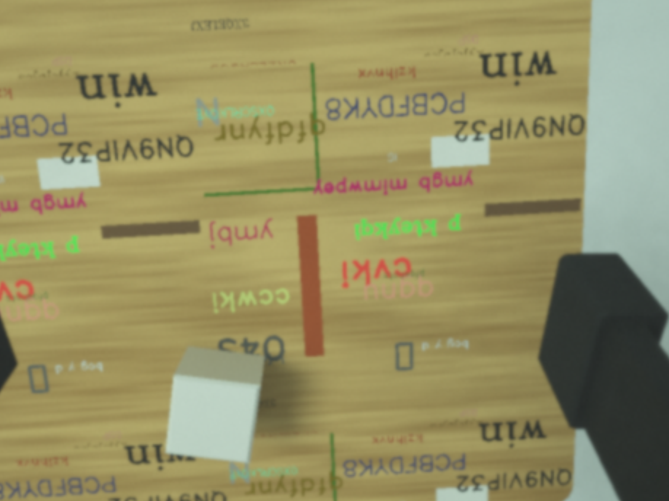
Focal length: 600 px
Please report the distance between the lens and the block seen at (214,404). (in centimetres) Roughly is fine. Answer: 25
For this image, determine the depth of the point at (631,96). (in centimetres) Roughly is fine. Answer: 27
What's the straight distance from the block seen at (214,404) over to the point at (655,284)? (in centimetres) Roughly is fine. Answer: 21
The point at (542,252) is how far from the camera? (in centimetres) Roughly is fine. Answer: 29
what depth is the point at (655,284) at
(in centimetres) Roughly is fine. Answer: 29
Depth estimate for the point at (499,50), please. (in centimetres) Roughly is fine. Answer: 27
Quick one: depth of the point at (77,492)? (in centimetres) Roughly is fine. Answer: 30
